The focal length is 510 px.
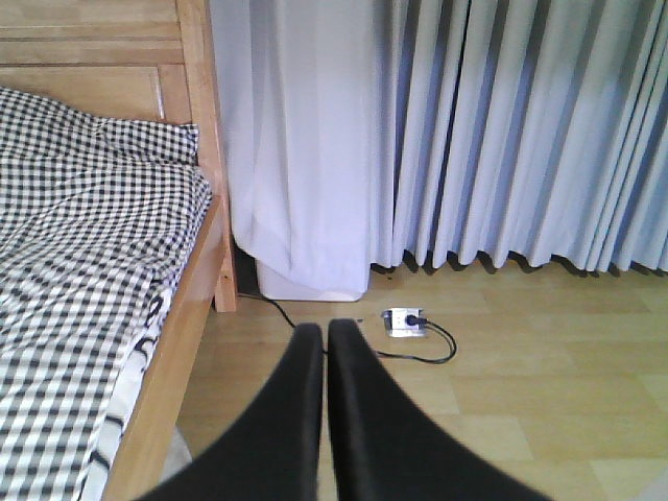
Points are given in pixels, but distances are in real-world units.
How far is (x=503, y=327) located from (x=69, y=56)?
135.9cm

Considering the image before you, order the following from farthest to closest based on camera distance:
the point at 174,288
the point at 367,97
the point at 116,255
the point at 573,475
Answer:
the point at 367,97 > the point at 573,475 > the point at 174,288 > the point at 116,255

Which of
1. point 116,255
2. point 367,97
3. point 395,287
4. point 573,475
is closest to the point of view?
point 116,255

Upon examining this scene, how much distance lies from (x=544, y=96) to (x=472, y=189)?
0.334 meters

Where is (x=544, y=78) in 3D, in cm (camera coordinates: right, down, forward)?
(61.1, -41.7, 144.0)

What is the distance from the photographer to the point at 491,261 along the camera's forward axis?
1839 millimetres

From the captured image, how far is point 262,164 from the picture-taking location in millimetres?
1426

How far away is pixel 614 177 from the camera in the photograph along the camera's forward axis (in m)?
1.580

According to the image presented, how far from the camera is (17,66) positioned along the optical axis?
1208 mm

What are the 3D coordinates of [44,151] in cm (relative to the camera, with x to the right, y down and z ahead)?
(-59.7, -16.7, 111.8)

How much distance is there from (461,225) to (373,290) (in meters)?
0.367

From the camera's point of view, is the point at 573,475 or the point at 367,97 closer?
the point at 573,475

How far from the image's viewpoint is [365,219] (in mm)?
1493

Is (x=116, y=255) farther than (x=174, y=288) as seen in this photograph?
No

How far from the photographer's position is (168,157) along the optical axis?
4.132ft

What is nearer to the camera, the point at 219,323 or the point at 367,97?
the point at 367,97

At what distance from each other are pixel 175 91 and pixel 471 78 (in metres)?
0.786

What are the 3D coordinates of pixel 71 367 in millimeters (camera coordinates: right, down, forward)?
(-300, 165, 623)

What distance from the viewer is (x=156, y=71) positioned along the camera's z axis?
4.042 feet

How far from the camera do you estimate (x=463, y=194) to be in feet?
5.463

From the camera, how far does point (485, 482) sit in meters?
0.061

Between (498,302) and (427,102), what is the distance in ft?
2.185

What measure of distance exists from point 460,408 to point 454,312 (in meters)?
0.375
